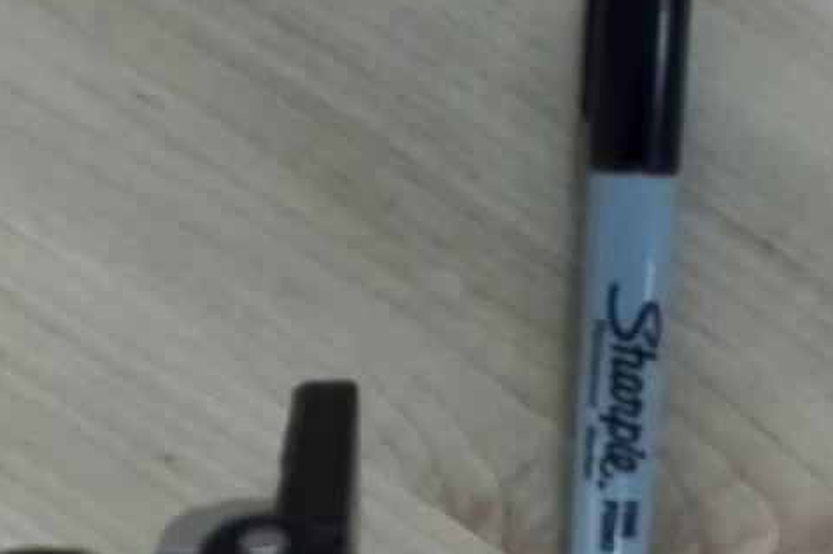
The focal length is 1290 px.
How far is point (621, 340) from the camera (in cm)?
18.0
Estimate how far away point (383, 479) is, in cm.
19.7
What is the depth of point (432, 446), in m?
0.20
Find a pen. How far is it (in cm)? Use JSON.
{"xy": [625, 377], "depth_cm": 18.0}
